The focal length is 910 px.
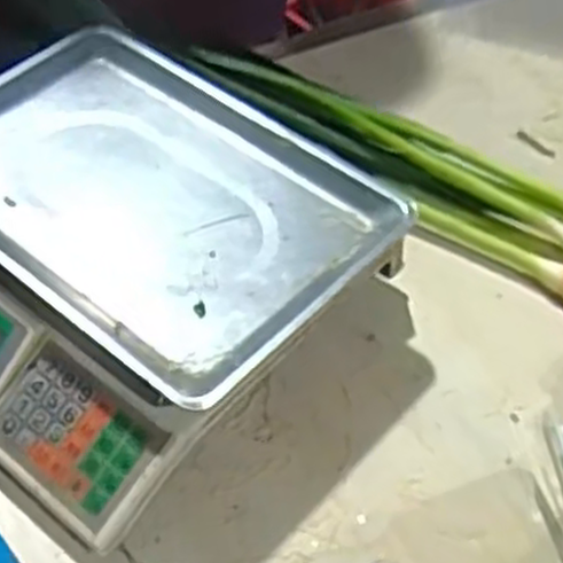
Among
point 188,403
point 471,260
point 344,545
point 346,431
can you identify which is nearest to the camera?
point 188,403

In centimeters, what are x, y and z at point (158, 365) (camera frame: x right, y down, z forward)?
(-7.8, 5.3, 57.3)

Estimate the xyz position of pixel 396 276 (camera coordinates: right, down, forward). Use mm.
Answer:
(88, -3, 753)

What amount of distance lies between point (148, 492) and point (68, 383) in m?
0.092

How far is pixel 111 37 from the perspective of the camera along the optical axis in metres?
0.778

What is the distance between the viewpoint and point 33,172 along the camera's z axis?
693 mm

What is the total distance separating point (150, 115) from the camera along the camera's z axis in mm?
755

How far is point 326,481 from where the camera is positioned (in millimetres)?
647

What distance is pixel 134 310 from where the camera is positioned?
60.9cm

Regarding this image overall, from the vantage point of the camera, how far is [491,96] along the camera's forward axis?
940mm

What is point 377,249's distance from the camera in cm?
66.7

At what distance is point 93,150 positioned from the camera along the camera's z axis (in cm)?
71.2

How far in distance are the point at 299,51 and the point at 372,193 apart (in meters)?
0.330

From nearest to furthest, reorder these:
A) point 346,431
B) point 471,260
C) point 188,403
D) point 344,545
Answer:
point 188,403
point 344,545
point 346,431
point 471,260

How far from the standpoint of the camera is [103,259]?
2.097ft

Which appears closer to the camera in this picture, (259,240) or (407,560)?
(407,560)

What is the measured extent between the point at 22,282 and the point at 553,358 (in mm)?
400

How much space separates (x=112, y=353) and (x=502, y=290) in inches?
13.63

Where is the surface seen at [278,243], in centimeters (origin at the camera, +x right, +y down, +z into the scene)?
(-0.4, -2.7, 67.1)

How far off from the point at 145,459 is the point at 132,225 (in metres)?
0.181

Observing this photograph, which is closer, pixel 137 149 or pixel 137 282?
pixel 137 282

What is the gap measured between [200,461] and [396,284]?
0.222 m

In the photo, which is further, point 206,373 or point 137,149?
point 137,149
